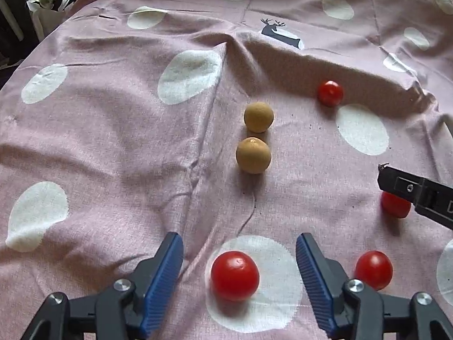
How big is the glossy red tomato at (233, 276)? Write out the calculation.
Physical span ≈ 2.7 cm
Edges: (210, 276), (259, 276)
Apparent span = 259 − 210 = 49 px
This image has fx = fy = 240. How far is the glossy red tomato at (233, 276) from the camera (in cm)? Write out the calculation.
Distance = focal length × physical span / apparent span = 240 × 2.7 / 49 = 13.2 cm
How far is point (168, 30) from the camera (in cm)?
26.9
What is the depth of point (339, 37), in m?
0.323
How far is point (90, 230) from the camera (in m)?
0.129
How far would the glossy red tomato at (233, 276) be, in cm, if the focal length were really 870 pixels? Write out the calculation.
Distance = focal length × physical span / apparent span = 870 × 2.7 / 49 = 47.9 cm
